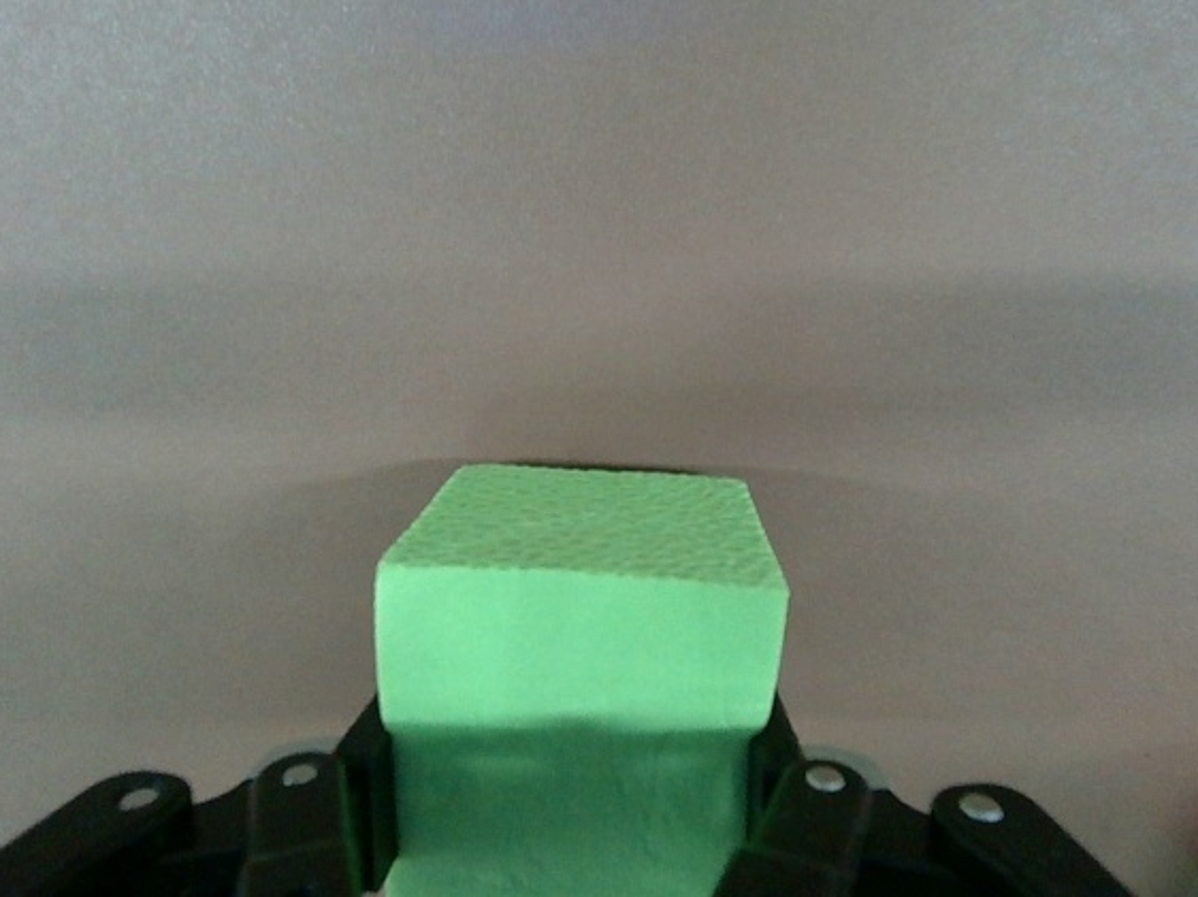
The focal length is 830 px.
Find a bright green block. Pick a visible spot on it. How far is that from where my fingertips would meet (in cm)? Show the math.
Where the fingertips would meet: pixel (583, 724), depth ~ 16.4 cm
Bright green block: pixel (583, 621), depth ~ 12.4 cm
Ahead = object depth - fingertip depth = 12.4 - 16.4 = -4.0 cm
Right of the fingertips ~ 0.2 cm
Down from the fingertips ~ -3.1 cm
Distance = sqrt(ahead**2 + right**2 + down**2) = sqrt((-4.0)**2 + 0.2**2 + (-3.1)**2) = 5.1 cm
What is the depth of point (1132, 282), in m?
0.179
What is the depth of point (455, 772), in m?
0.128
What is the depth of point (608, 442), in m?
0.187
